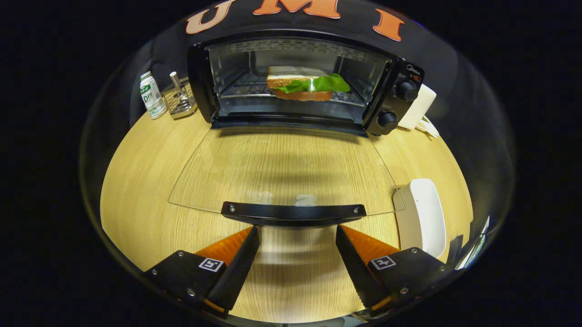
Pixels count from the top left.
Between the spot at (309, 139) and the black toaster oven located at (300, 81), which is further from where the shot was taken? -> The spot at (309, 139).
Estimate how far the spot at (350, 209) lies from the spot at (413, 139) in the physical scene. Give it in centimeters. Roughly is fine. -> Roughly 31 centimeters.
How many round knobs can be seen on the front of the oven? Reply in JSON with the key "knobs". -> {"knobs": 2}
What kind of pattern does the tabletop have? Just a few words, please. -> Light wood grain
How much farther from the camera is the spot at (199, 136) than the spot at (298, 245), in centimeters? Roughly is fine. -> Roughly 8 centimeters.
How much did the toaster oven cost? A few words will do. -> Can't tell from the photo.
